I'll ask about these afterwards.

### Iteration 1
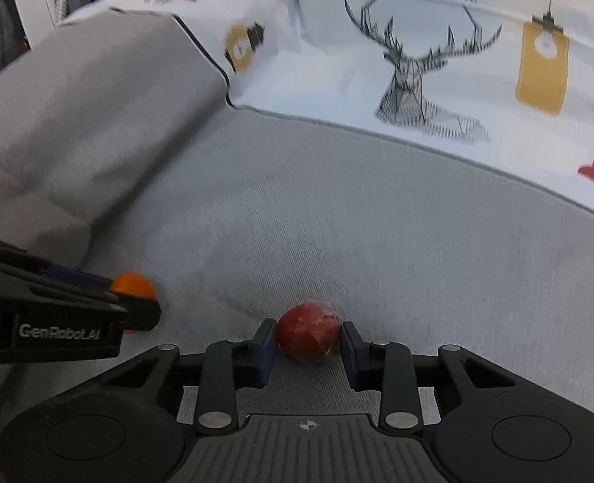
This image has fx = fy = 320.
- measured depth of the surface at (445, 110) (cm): 30.3

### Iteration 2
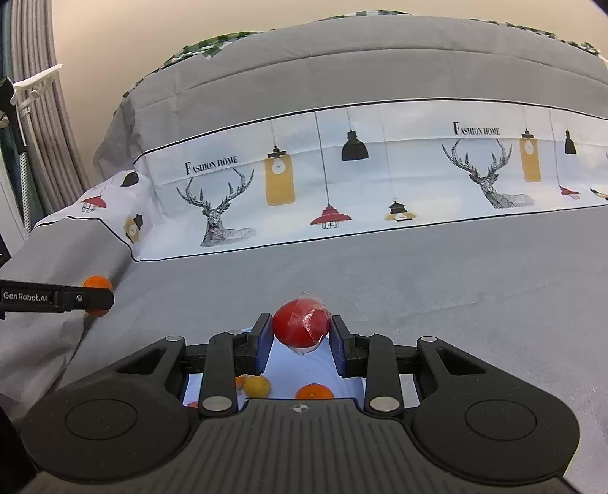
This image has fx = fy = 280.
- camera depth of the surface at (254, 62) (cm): 53.0
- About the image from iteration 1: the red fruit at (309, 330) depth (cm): 13.4

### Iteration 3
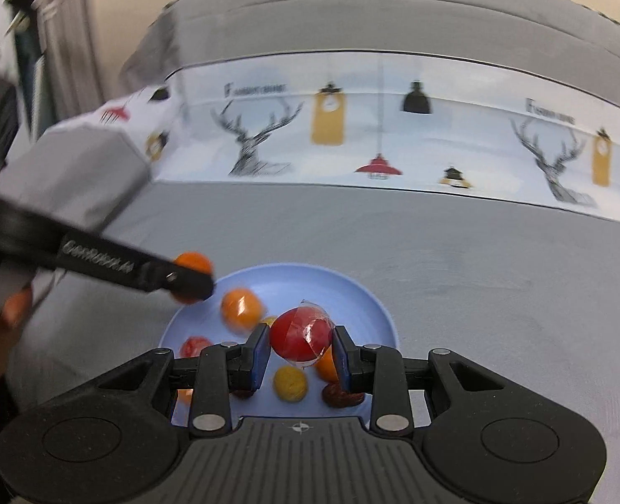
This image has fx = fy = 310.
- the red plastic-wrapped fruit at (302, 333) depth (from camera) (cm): 13.5
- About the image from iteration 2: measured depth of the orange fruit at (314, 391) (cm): 23.5
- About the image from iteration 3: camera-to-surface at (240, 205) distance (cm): 47.7
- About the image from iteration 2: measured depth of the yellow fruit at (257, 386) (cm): 26.1
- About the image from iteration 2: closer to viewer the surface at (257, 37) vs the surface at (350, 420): surface at (350, 420)
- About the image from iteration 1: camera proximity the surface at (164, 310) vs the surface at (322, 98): surface at (164, 310)
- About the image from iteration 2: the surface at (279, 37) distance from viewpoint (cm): 50.7
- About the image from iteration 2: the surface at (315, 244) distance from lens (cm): 50.5
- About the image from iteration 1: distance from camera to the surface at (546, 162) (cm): 24.5
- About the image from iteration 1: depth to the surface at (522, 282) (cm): 17.7
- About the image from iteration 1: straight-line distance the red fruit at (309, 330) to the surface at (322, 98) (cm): 29.0
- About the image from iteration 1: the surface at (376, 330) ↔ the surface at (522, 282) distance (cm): 11.1
